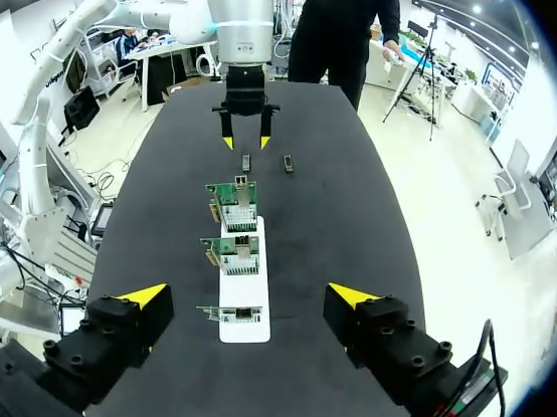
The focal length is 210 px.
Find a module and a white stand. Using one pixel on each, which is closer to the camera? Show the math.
Module: at (234, 254), depth ≈ 25.8 cm
White stand: at (241, 290), depth ≈ 33.5 cm
Comparison: 25.8 < 33.5
Answer: module
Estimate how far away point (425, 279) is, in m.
1.013
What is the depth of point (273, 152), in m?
0.500
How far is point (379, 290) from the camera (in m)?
0.317
